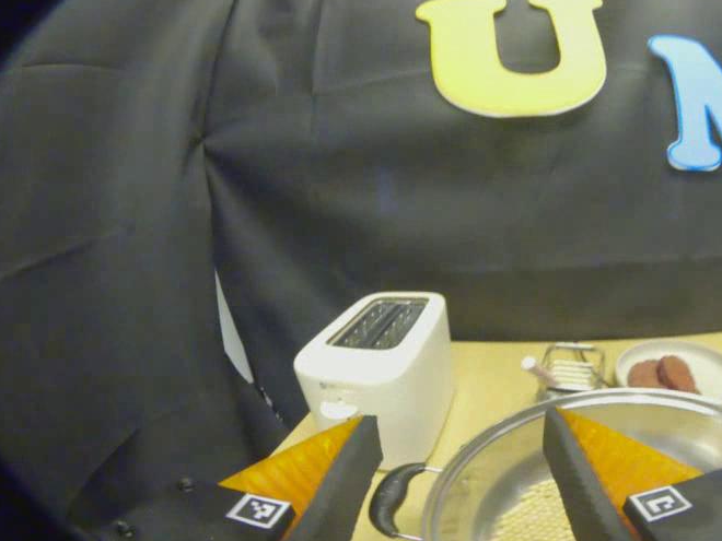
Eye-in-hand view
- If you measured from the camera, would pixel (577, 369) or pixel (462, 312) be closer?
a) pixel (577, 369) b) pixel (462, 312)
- a
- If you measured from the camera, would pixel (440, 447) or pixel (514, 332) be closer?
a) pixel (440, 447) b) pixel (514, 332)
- a
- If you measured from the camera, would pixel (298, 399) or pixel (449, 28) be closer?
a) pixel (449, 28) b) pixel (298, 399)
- a
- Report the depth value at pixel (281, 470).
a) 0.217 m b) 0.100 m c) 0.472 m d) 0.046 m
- b
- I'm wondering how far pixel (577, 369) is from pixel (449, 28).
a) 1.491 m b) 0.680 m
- b
